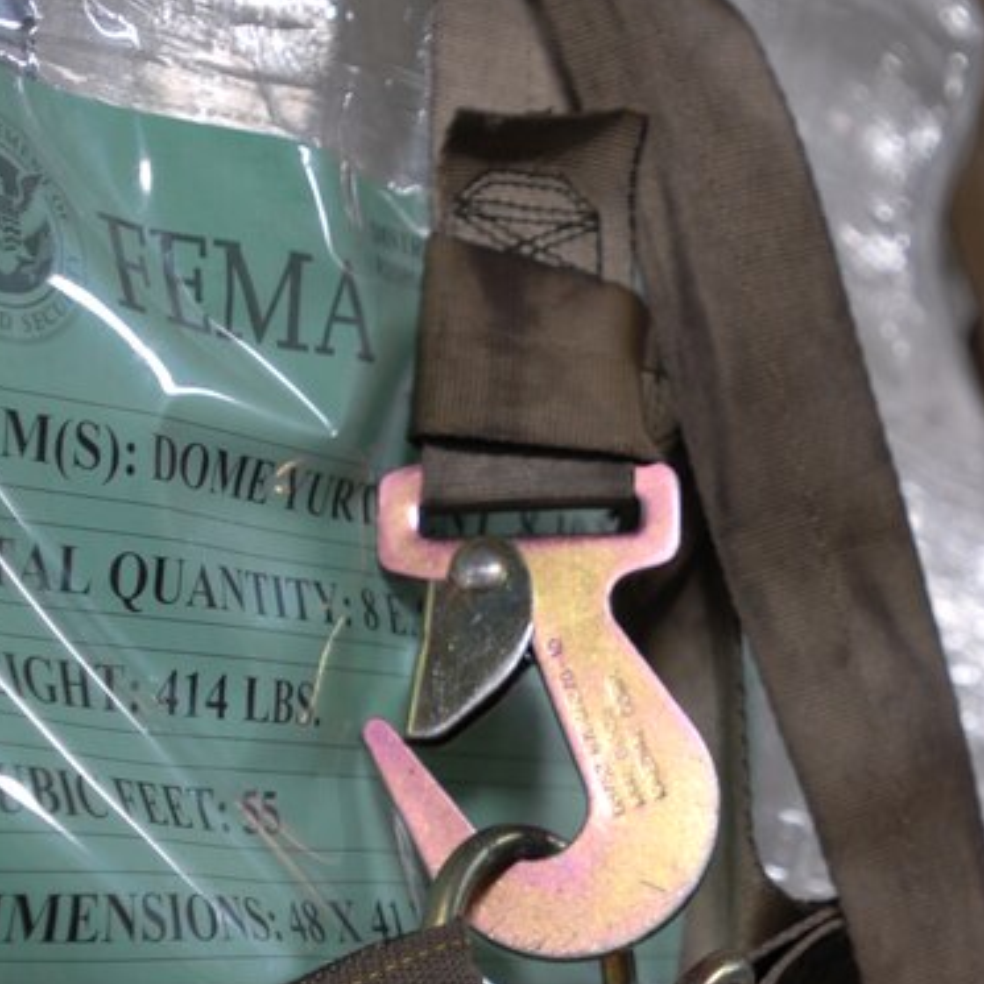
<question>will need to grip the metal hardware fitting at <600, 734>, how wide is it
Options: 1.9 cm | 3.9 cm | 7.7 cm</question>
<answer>7.7 cm</answer>
